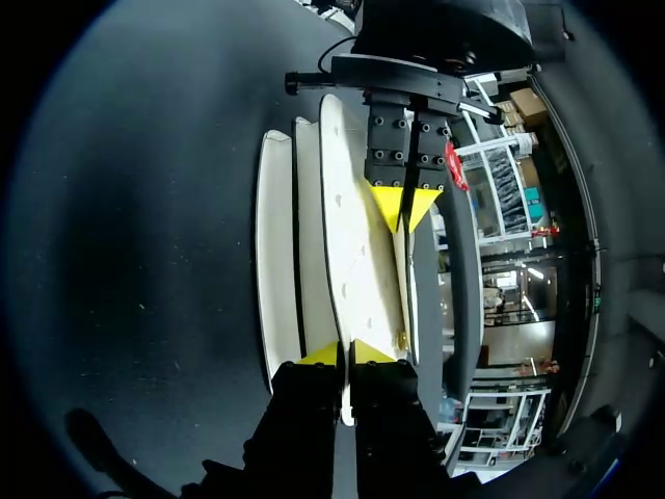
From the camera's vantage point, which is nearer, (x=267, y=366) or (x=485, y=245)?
(x=267, y=366)

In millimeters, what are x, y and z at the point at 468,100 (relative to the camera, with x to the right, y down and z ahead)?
(85, -108, 104)

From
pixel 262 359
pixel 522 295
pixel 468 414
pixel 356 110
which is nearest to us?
pixel 262 359

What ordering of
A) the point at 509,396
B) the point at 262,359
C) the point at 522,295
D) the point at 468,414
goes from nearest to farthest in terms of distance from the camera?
the point at 262,359, the point at 509,396, the point at 468,414, the point at 522,295

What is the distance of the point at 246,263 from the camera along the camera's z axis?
5.02 inches

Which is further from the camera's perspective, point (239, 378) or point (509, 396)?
point (509, 396)

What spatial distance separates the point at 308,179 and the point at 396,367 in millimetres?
109

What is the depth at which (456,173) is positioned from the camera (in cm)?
101.4

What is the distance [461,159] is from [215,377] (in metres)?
3.41

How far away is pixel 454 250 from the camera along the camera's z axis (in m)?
0.87

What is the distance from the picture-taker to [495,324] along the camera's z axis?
142.69 inches

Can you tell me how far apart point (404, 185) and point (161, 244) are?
0.512ft

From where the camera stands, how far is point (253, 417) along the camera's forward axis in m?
0.11

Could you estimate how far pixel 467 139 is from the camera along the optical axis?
101.72 inches

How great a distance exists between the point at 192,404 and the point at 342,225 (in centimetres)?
13.6

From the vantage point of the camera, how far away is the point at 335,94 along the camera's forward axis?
23.2 cm

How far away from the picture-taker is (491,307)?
4.18 m

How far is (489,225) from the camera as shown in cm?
238.4

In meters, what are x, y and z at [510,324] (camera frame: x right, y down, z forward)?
(3.277, 1.325, 3.293)

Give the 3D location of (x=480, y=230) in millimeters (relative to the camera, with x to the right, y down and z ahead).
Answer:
(1758, -358, 2450)

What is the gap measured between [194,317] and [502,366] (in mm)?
3358

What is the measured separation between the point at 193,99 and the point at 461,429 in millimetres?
1827

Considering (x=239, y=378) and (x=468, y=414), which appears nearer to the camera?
(x=239, y=378)
